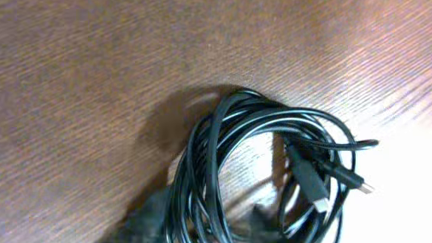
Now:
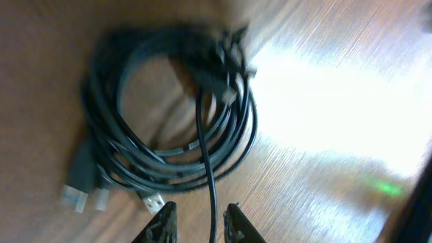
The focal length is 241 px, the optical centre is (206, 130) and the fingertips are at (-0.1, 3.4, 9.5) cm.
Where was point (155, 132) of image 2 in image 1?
[227, 207]
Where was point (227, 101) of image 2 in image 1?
[317, 206]
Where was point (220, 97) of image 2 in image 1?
[313, 196]
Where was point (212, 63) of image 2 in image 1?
[316, 156]
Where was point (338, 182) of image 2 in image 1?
out of view
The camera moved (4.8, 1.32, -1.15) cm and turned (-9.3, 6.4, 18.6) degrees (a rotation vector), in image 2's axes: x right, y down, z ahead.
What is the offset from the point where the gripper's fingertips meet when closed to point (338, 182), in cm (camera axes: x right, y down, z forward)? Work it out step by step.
Match in image 1: out of view, so can't triangulate
Depth by eye ≈ 24.9 cm
Right of the camera ≈ 13.8 cm
Down from the camera ≈ 5.5 cm
From the fingertips = (right, down, depth) − fingertips = (13.8, 5.5, 24.9) − (-0.1, 3.4, 9.5) = (13.9, 2.1, 15.4) cm
If I closed now, would that point be between the fingertips? no
